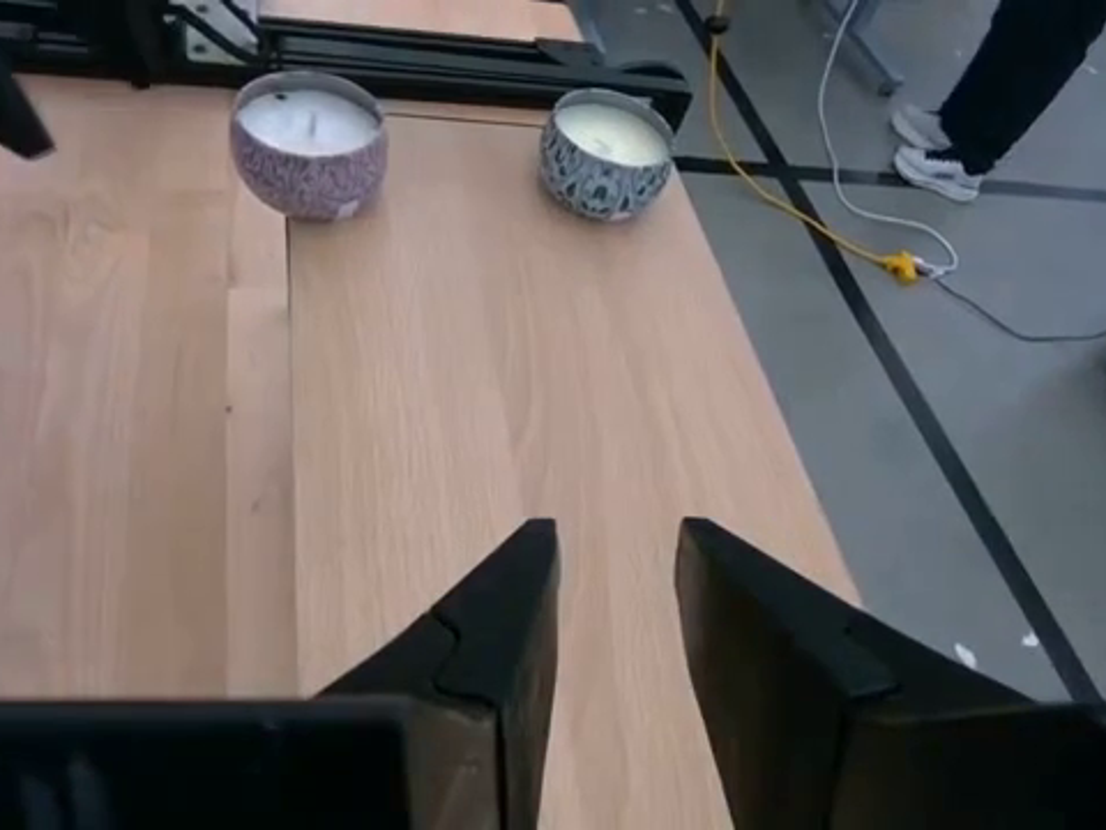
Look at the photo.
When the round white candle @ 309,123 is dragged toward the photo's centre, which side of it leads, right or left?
right
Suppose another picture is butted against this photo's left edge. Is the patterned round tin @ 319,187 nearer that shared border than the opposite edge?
yes
